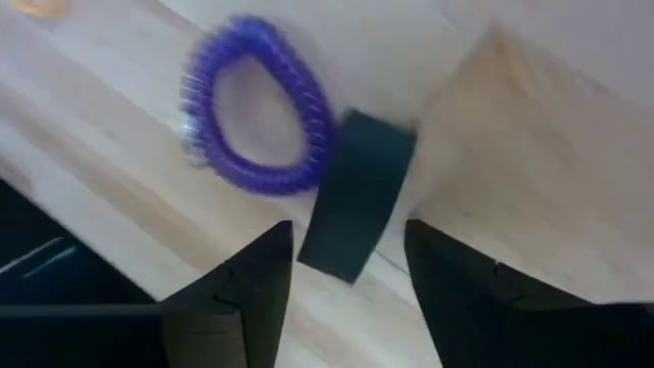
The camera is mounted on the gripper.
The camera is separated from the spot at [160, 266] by 193 millimetres.
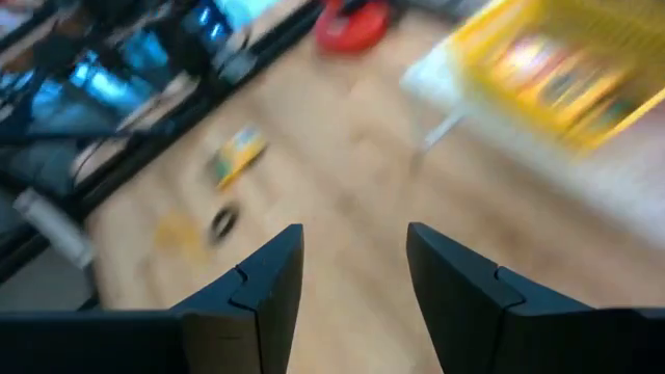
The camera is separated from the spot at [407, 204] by 443 millimetres.
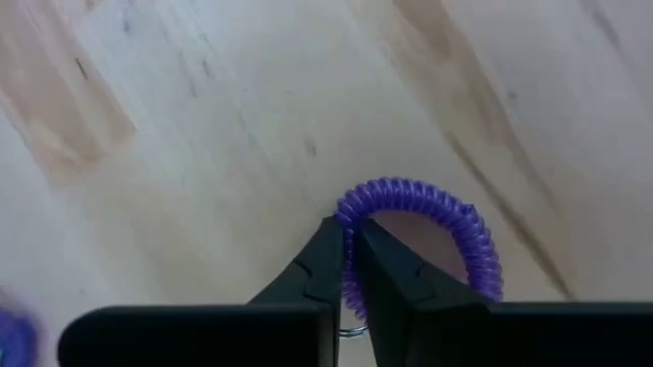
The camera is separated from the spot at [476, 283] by 98 millimetres.
